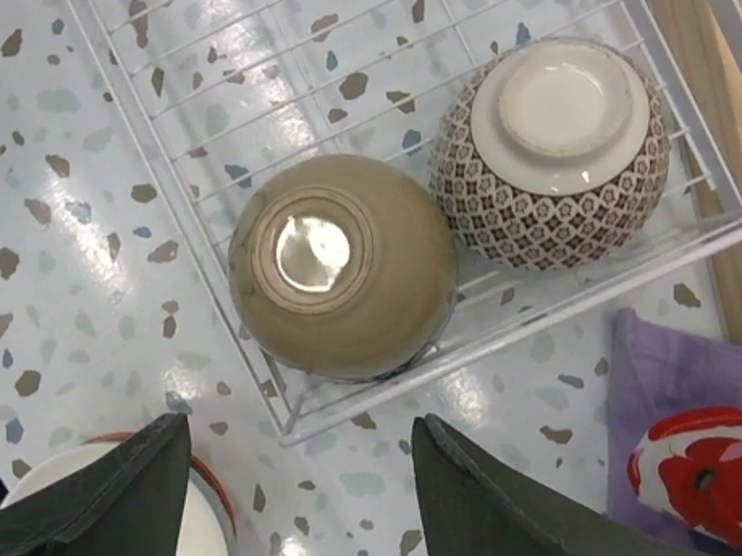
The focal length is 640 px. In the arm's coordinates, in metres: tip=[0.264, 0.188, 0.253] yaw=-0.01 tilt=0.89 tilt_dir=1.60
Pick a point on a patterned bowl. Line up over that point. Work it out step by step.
Patterned bowl: pixel (552, 151)
Going straight down, the gripper lands at: (318, 384)
Gap right in the image: about 0.101 m
Gap up in the image: about 0.103 m
Image right, in the arm's axes = (cos(yaw), sin(yaw)) = (cos(-0.01), sin(-0.01)) = (1.000, -0.010)
Image up, in the arm's axes = (-sin(yaw), cos(yaw)) = (0.010, 1.000)
Move = gap right * image right + gap up * image up = 0.101 * (1.000, -0.010) + 0.103 * (0.010, 1.000) = (0.102, 0.102) m
New position = tip + move = (0.264, 0.188) + (0.102, 0.102) = (0.366, 0.290) m
Length of the move = sqrt(0.102^2 + 0.102^2) = 0.144 m
Lined up to begin with (within 0.02 m)? 0.144 >= 0.02, so no
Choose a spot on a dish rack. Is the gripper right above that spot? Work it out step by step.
Dish rack: pixel (249, 65)
Going straight down, the gripper lands at: (318, 384)
Gap right in the image: about -0.042 m
Gap up in the image: about 0.196 m
Image right, in the arm's axes = (cos(yaw), sin(yaw)) = (cos(-0.01), sin(-0.01)) = (1.000, -0.010)
Image up, in the arm's axes = (-sin(yaw), cos(yaw)) = (0.010, 1.000)
Move = gap right * image right + gap up * image up = -0.042 * (1.000, -0.010) + 0.196 * (0.010, 1.000) = (-0.040, 0.196) m
New position = tip + move = (0.264, 0.188) + (-0.040, 0.196) = (0.224, 0.384) m
Length of the move = sqrt((-0.040)^2 + 0.196^2) = 0.200 m
Lined up (within 0.02 m)? 0.200 >= 0.02, so no
